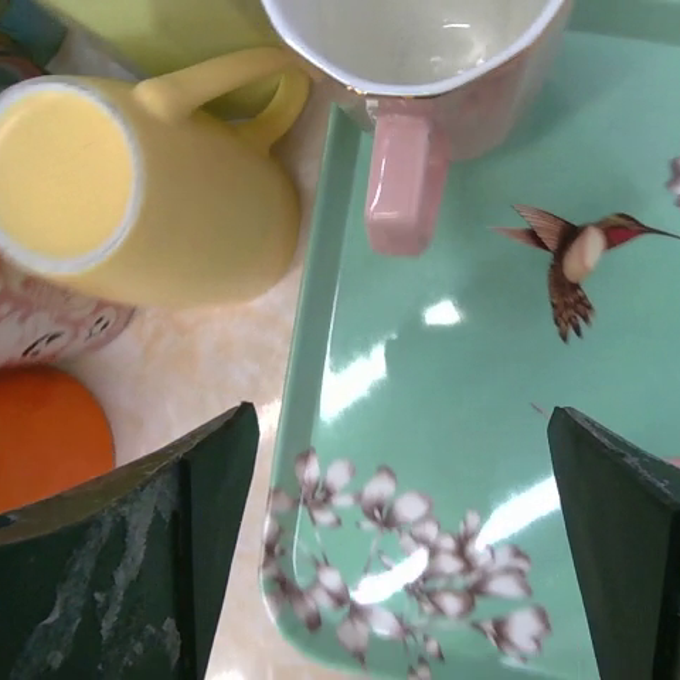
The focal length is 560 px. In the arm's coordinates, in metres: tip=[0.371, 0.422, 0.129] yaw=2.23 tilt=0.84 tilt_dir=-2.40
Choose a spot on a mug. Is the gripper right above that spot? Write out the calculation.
Mug: at (114, 190)
Where the gripper would land: (427, 382)
Gap right in the image ≈ -0.084 m
Gap up in the image ≈ 0.064 m
Image right, in the arm's axes = (cos(yaw), sin(yaw)) = (cos(2.23), sin(2.23)) = (-0.612, 0.790)
Image up, in the arm's axes = (-sin(yaw), cos(yaw)) = (-0.790, -0.612)
Move = gap right · image right + gap up · image up = -0.084 · (-0.612, 0.790) + 0.064 · (-0.790, -0.612) = (0.001, -0.106) m
Target = tip + move = (0.371, 0.422) + (0.001, -0.106) = (0.372, 0.316) m
Length of the move = √(0.001² + (-0.106)²) = 0.106 m
Lined up (within 0.02 m)? 0.106 ≥ 0.02, so no
